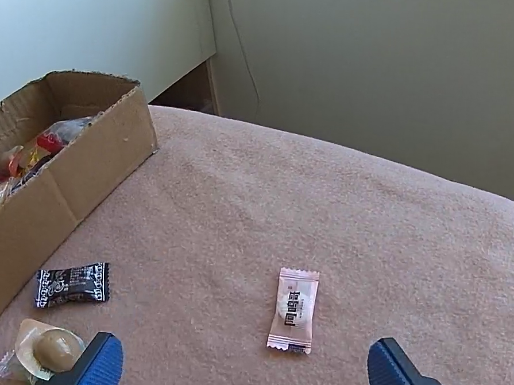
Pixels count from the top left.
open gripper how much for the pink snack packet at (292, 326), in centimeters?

Roughly 2 centimeters.

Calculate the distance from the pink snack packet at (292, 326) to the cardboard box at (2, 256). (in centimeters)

About 18 centimeters apart.

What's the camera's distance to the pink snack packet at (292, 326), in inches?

Somewhere near 7 inches.

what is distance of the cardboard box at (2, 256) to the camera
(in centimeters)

Looks like 18 centimeters.

